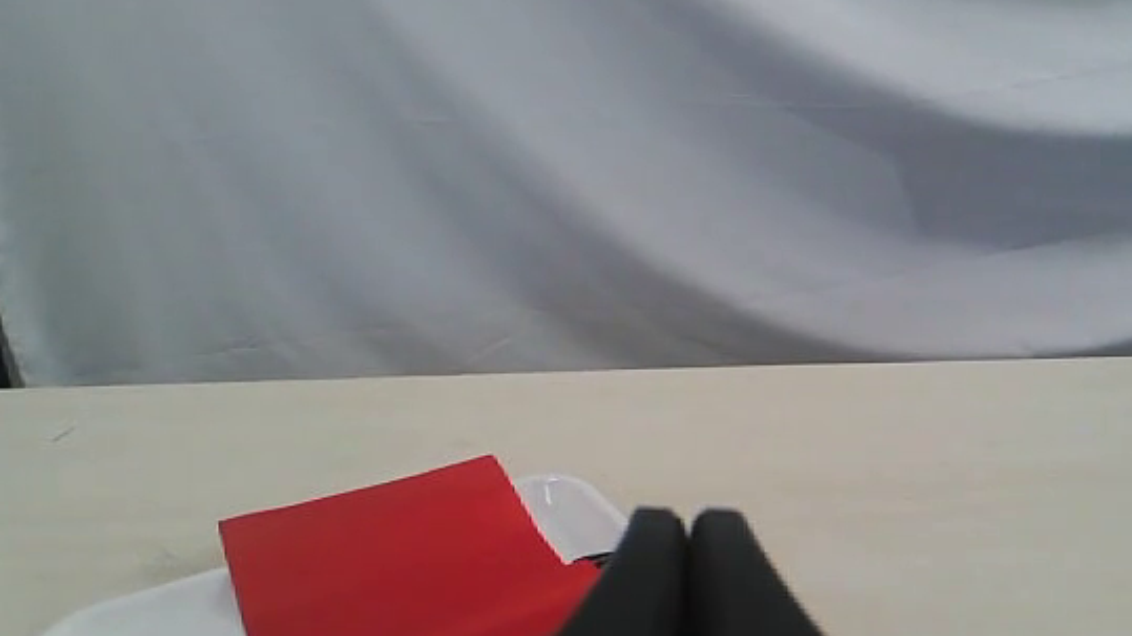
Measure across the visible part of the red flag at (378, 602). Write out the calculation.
Actual span ~ 13.5 cm
Opposite edges: (247, 634), (559, 558)
Apparent span = sqrt((559 - 247)**2 + (634 - 558)**2) = 321 px
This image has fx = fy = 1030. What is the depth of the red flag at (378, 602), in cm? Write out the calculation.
Depth = focal length * actual span / apparent span = 1030 * 13.5 / 321 = 43.3 cm
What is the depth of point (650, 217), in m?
0.752
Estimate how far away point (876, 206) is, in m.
0.755
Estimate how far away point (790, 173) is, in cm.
74.0
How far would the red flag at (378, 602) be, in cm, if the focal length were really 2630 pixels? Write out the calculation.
Depth = focal length * actual span / apparent span = 2630 * 13.5 / 321 = 110.6 cm
